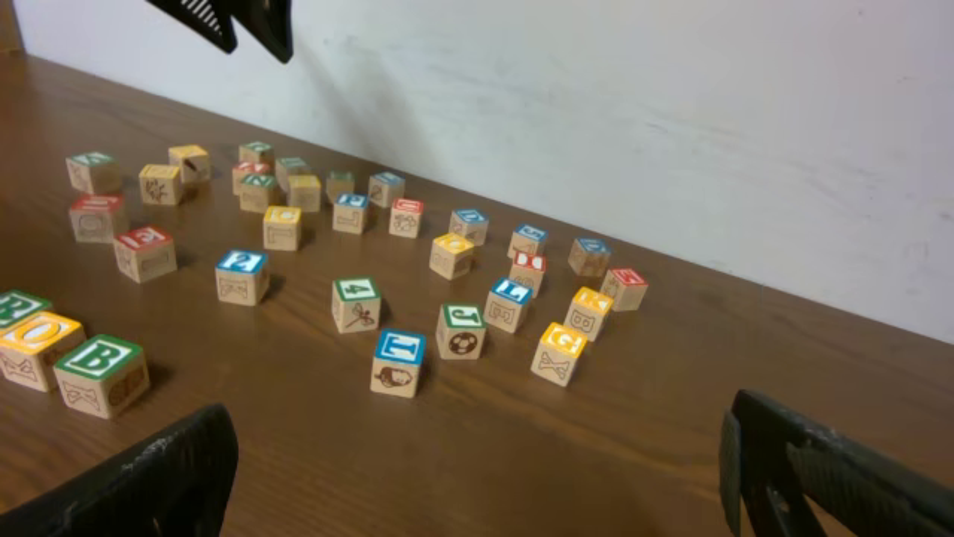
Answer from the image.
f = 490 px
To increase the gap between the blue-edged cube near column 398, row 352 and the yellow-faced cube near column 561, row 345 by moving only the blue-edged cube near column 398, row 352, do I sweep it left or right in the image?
left
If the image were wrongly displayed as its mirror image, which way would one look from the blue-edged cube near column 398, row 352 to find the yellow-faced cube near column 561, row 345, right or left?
left
